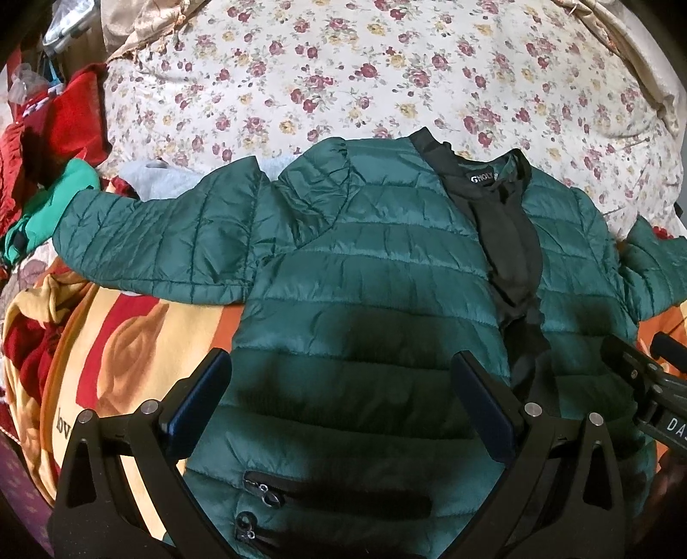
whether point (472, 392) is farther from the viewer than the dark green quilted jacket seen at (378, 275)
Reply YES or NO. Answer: NO
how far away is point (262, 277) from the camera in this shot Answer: About 21.1 centimeters
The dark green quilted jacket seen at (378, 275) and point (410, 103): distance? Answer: About 26.9 centimeters
